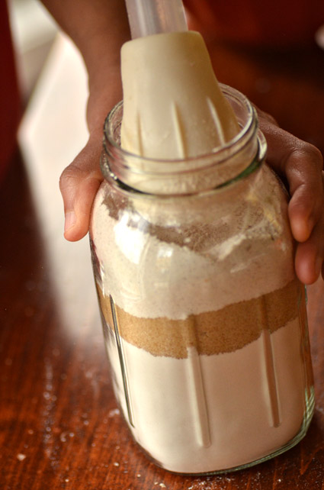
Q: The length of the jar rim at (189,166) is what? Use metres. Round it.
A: It comes to about 0.08 metres.
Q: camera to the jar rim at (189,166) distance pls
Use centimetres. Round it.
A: The depth is 48 centimetres.
